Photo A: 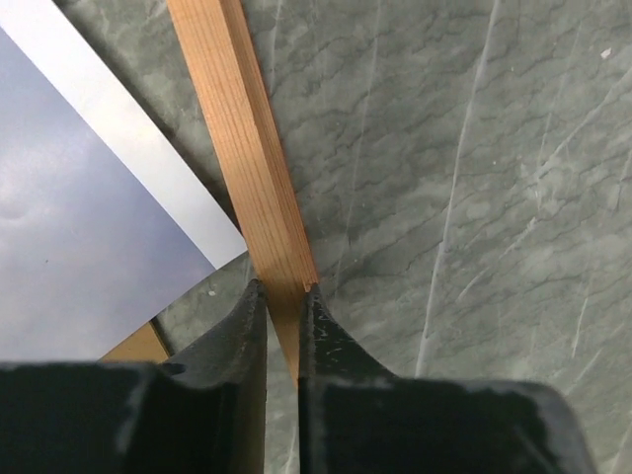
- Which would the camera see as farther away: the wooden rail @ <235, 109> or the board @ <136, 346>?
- The board
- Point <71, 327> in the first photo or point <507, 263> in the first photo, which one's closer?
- Point <71, 327> in the first photo
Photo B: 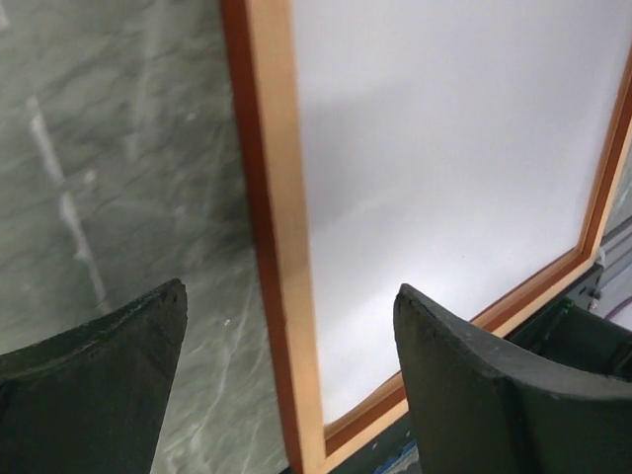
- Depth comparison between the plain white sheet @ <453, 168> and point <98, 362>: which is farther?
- The plain white sheet @ <453, 168>
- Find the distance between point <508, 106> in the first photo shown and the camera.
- 6 inches
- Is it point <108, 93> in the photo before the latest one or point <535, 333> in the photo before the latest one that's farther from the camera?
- Point <535, 333> in the photo before the latest one
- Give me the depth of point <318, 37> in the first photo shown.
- 6 inches
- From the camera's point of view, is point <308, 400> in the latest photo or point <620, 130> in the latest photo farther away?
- Point <620, 130> in the latest photo
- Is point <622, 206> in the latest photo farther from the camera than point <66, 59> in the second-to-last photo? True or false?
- True
